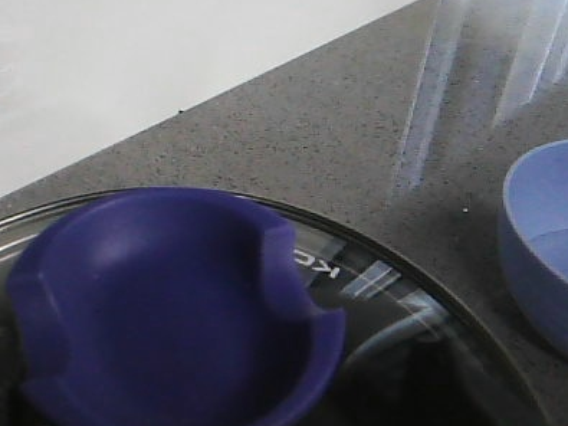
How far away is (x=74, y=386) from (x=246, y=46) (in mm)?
447

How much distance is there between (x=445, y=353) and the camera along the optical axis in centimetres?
10.9

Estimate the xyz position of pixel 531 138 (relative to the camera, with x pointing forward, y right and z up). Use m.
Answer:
(0.537, 0.179, 0.055)

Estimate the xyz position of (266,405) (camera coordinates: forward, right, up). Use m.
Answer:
(0.114, -0.003, -0.030)

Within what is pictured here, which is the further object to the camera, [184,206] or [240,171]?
[240,171]

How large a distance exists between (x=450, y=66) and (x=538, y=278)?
0.996 ft

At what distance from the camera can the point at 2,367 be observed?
0.097m

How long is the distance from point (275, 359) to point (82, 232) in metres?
0.044

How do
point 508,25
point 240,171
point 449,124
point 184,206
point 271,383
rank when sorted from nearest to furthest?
point 271,383 < point 184,206 < point 240,171 < point 449,124 < point 508,25

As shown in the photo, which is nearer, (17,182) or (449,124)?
(17,182)

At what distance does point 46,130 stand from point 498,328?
0.282 meters

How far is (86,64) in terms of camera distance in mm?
421

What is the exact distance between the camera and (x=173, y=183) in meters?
0.449

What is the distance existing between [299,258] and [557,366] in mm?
220

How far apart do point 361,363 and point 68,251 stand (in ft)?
0.273

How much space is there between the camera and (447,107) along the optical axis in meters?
0.558

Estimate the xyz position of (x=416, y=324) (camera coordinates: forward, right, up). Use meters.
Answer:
(0.197, 0.035, -0.030)

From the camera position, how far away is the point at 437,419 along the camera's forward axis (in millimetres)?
103

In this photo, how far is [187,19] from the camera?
467 millimetres

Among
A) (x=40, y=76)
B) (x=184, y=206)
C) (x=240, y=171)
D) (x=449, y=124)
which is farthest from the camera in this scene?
(x=449, y=124)

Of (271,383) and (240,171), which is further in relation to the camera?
(240,171)

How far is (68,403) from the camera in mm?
105

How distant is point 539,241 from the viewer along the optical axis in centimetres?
41.5
